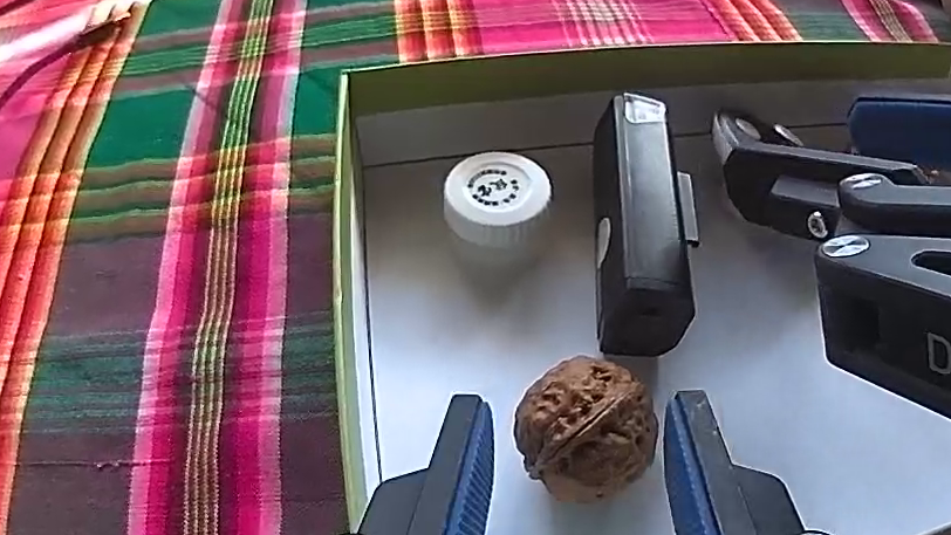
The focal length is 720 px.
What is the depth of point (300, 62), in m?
0.239
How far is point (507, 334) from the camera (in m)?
0.171
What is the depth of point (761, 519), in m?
0.085
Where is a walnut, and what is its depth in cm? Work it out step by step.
Position in the image: (585, 419)
Endpoints: (585, 357), (585, 500)
Apparent size = 500 − 357 = 143 px
True size ≈ 2.8 cm
Distance = focal length × true size ÷ apparent size = 720 × 2.8 ÷ 143 = 14.1 cm
